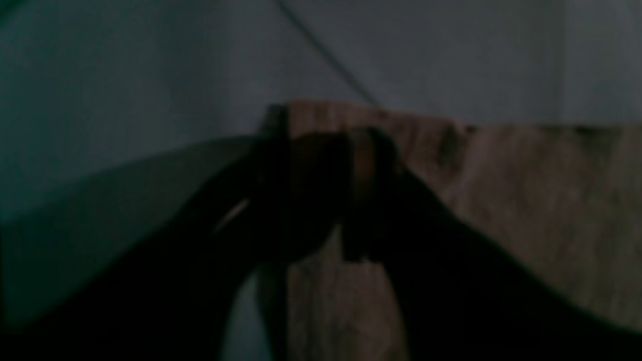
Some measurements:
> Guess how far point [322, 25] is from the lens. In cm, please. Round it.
10 cm
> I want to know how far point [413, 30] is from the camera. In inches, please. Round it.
4 in
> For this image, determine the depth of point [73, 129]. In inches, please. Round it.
4 in
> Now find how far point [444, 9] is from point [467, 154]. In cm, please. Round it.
5 cm
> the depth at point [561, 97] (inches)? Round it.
4 in
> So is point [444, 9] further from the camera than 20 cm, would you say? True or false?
false
